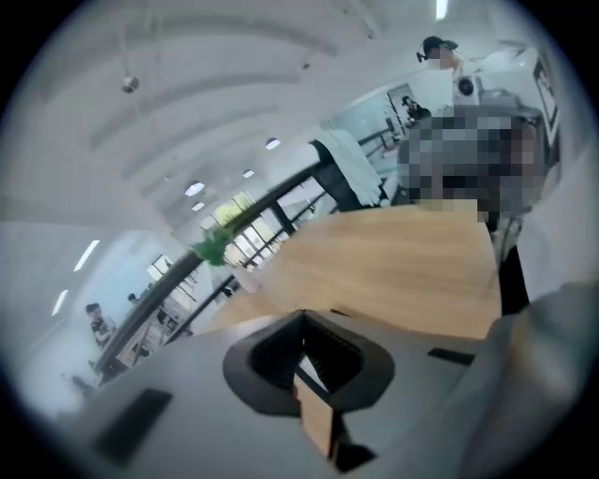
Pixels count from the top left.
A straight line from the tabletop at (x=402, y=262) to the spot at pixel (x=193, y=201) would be 657.7 cm long.
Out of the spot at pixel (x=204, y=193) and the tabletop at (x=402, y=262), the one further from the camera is the spot at pixel (x=204, y=193).
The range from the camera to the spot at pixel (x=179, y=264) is 51.5 cm.
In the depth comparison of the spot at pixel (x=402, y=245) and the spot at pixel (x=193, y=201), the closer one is the spot at pixel (x=402, y=245).
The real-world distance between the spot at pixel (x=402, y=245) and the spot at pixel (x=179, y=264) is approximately 84.4 cm.
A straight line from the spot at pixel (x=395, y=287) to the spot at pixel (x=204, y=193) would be 657.8 cm long.
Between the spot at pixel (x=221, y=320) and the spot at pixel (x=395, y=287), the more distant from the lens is the spot at pixel (x=221, y=320).
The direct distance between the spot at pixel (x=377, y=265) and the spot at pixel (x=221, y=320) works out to 57.4 cm.
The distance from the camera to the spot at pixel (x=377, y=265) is 33.4 cm.
